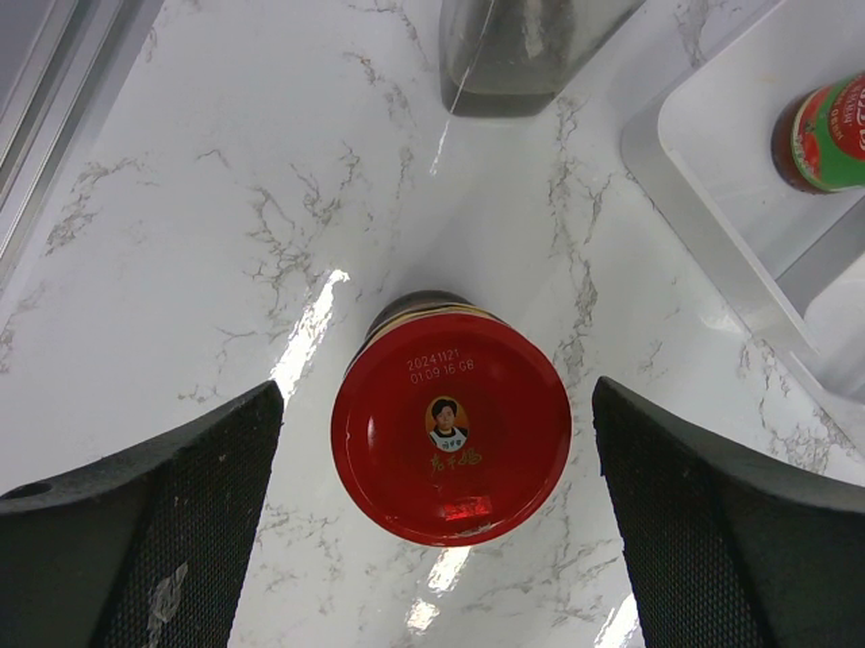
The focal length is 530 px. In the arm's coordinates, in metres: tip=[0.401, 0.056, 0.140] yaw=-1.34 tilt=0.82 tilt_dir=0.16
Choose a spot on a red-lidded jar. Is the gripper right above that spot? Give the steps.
Red-lidded jar: pixel (450, 429)
Spot straight below the gripper: (434, 392)
Gap right in the picture ≈ 0.004 m
Gap up in the picture ≈ -0.008 m
Picture right, in the arm's axes = (cos(yaw), sin(yaw)) = (cos(-1.34), sin(-1.34)) = (0.229, -0.973)
Picture up, in the arm's axes = (-sin(yaw), cos(yaw)) = (0.973, 0.229)
Move = gap right × picture right + gap up × picture up = 0.004 × (0.229, -0.973) + (-0.008) × (0.973, 0.229) = (-0.007, -0.006) m
Target = tip + move = (0.401, 0.056) + (-0.007, -0.006) = (0.394, 0.050) m
Length of the move = √((-0.007)² + (-0.006)²) = 0.009 m
Lined up (within 0.02 m)? 0.009 < 0.02, so yes
